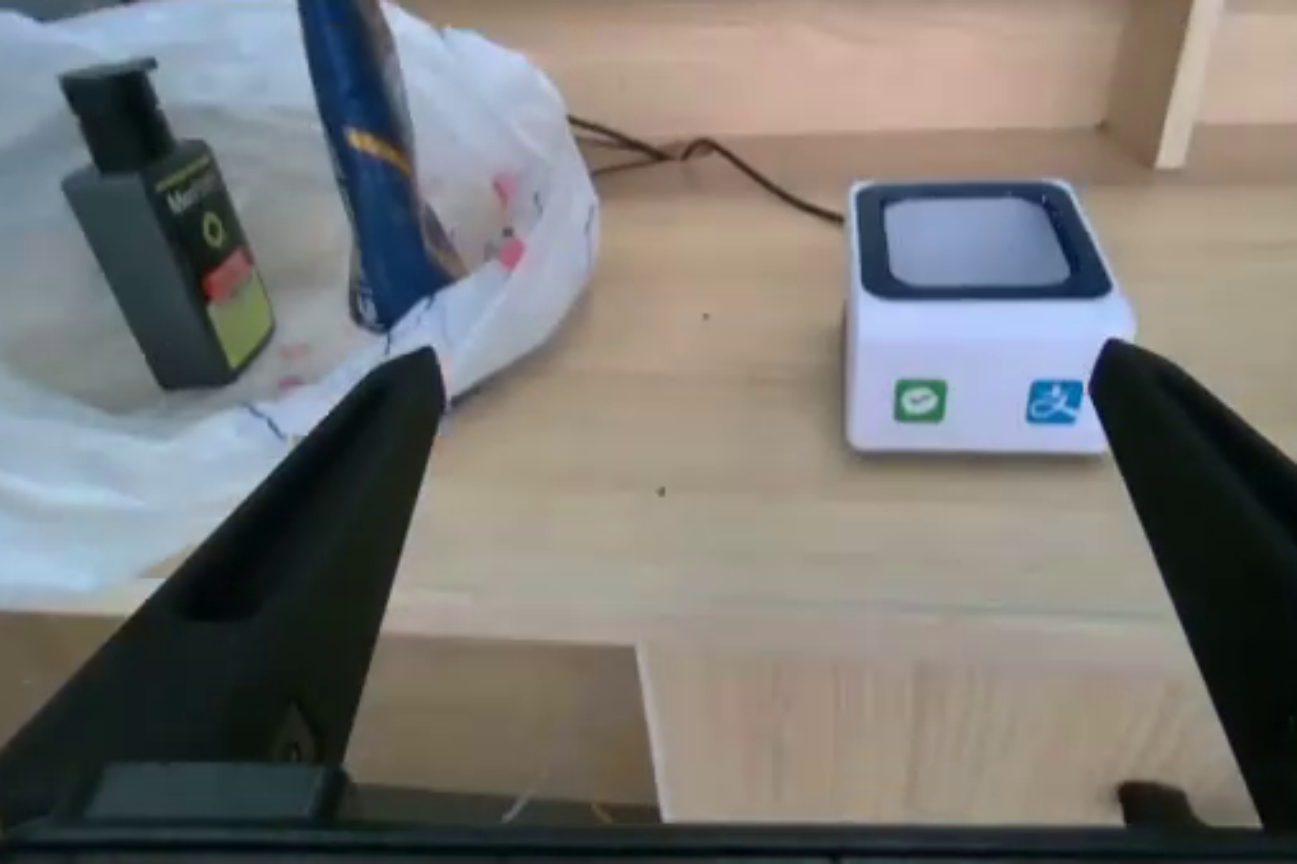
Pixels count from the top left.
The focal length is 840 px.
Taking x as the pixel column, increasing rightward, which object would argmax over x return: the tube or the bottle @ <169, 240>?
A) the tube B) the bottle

A)

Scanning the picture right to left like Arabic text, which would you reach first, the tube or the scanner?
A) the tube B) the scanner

B)

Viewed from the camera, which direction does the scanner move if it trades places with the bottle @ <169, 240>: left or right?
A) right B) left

B)

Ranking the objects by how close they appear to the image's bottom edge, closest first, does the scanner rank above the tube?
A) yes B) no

A)

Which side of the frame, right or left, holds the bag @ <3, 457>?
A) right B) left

B)

